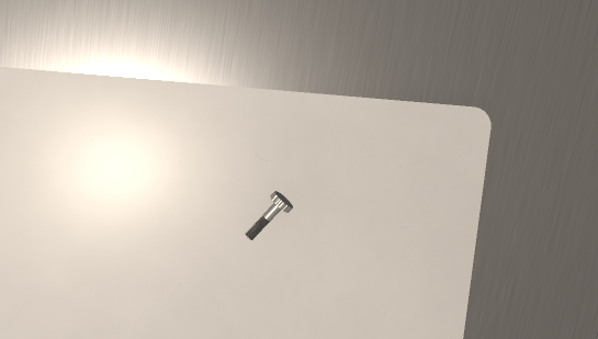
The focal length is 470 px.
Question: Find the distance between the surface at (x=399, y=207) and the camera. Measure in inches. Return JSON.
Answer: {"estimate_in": 10.9}

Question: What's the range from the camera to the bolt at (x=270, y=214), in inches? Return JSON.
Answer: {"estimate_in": 10.7}

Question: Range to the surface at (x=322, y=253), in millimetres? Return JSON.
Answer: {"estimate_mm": 283}

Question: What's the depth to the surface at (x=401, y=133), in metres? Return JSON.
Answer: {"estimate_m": 0.270}

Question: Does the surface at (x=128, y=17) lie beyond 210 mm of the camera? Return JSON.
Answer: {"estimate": true}

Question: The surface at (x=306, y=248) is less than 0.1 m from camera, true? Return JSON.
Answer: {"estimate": false}

